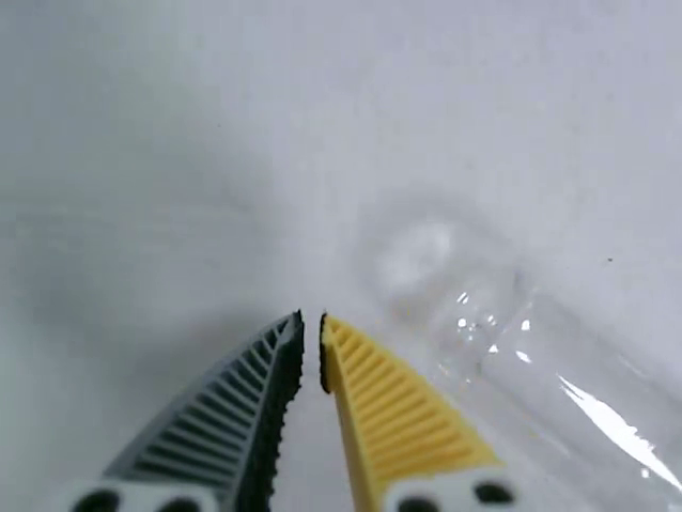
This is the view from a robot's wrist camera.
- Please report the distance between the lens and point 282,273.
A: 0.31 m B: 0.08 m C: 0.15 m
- C
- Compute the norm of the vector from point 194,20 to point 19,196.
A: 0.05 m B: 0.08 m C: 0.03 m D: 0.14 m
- B
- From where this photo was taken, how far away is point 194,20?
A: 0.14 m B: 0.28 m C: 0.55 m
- A
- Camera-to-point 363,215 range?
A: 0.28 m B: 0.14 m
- B
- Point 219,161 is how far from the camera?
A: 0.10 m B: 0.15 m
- B
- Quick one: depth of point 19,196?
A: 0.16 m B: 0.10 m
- A
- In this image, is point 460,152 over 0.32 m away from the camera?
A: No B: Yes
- A
